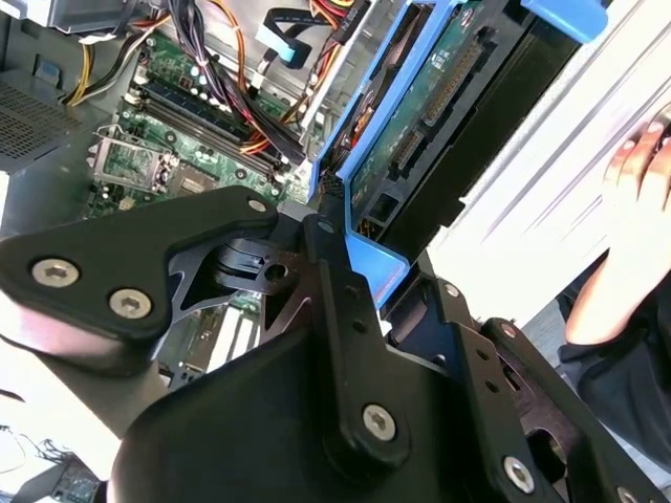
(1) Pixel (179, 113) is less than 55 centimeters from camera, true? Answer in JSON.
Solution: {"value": true}
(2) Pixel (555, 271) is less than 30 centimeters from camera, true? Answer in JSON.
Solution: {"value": false}
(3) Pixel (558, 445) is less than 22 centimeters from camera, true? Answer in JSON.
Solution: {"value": true}
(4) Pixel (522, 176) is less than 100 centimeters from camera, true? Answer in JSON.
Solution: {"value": true}
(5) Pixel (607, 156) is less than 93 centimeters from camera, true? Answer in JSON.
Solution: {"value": true}
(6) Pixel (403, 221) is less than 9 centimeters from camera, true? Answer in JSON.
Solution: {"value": false}
